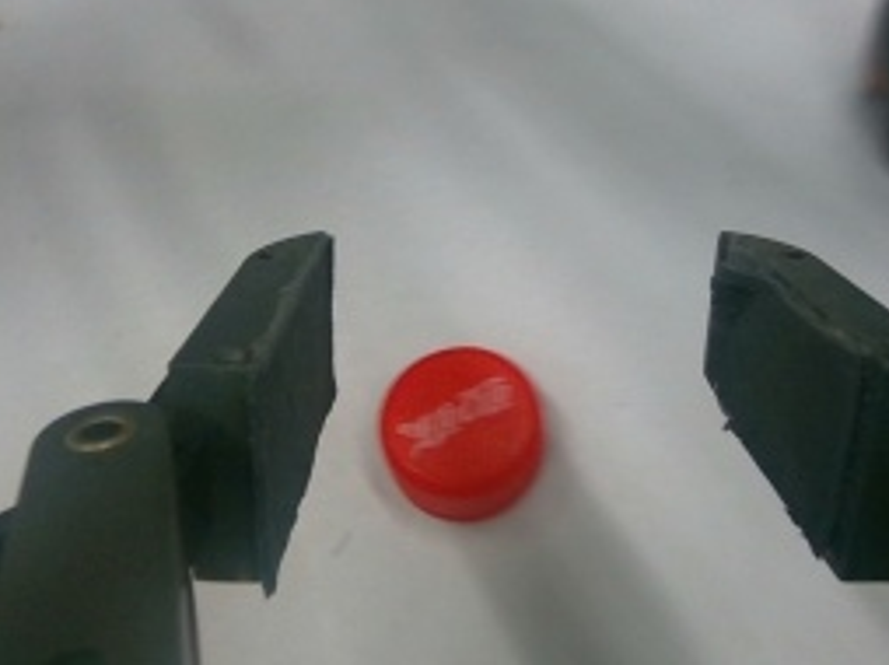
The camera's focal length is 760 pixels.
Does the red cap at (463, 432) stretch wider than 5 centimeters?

nope

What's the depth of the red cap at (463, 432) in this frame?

13.3 centimeters

